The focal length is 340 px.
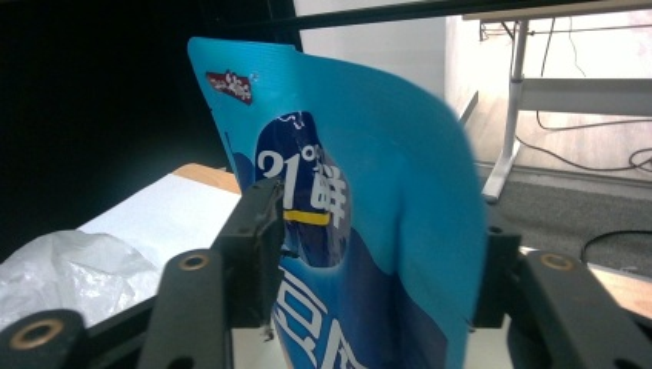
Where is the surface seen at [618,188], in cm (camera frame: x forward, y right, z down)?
(130.9, 115.8, 1.6)

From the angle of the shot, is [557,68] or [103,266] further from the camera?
[557,68]

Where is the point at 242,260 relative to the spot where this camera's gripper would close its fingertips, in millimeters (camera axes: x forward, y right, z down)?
(-37, -28, 11)

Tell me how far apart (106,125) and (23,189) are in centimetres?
32.6

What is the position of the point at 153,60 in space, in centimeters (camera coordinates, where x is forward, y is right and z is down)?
(131.1, -68.0, -48.8)

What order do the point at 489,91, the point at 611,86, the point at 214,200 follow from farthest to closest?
the point at 489,91
the point at 611,86
the point at 214,200

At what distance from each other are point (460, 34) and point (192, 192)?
4.986 ft

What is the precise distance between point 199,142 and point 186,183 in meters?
1.051

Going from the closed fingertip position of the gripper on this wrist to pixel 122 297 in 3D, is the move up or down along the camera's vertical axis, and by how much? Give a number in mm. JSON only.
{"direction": "down", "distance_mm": 100}

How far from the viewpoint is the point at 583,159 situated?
1.479 metres

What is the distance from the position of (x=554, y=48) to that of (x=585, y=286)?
1787 millimetres

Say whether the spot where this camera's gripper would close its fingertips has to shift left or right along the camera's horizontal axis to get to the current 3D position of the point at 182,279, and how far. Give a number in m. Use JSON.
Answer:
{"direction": "left", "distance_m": 0.036}

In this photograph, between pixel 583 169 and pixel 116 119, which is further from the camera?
pixel 583 169

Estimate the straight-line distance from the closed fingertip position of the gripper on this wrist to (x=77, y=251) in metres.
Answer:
0.376

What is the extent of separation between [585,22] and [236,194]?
5.466 ft

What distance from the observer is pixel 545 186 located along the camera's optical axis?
54.52 inches

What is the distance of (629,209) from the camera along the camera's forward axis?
120.9 cm

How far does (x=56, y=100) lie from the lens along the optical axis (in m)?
1.076

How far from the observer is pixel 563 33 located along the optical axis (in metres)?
1.406

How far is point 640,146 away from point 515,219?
78.4 cm

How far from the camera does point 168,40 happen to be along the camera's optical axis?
1330mm

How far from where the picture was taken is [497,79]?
2280mm

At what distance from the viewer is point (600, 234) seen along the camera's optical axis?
45.01 inches

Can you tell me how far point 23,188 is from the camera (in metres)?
1.056

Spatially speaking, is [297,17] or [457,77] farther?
[457,77]

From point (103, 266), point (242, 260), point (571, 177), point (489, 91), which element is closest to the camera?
point (242, 260)

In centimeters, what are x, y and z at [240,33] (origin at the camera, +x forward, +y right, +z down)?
(128.6, -32.7, -58.4)
